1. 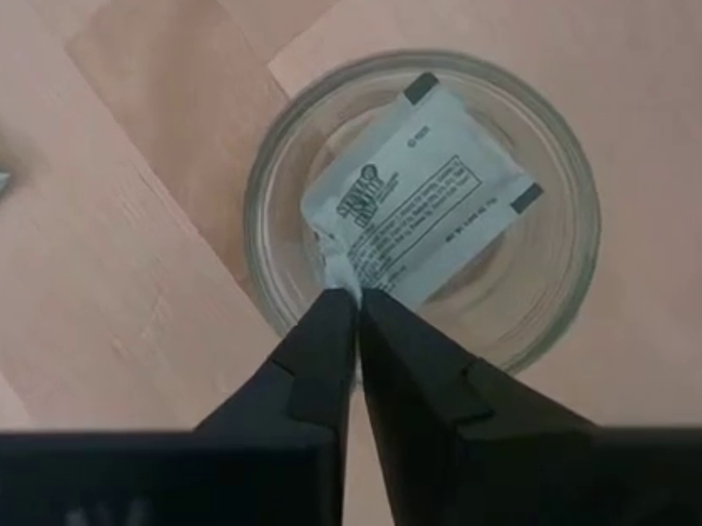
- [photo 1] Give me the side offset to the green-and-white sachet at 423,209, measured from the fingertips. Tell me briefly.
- 0.5 in to the right, roughly.
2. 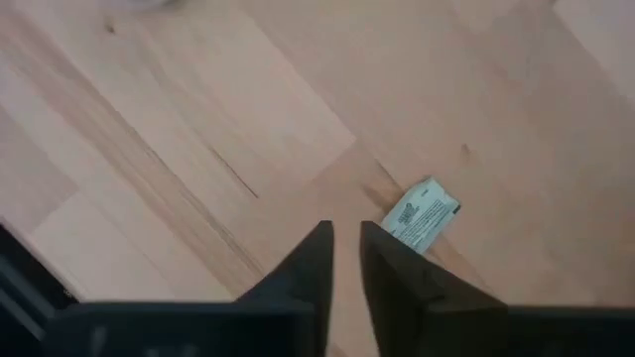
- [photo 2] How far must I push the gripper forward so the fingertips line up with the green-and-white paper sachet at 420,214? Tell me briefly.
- The green-and-white paper sachet at 420,214: 3.1 in.
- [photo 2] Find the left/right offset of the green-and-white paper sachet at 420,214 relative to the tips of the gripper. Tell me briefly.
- 2.0 in to the right, roughly.
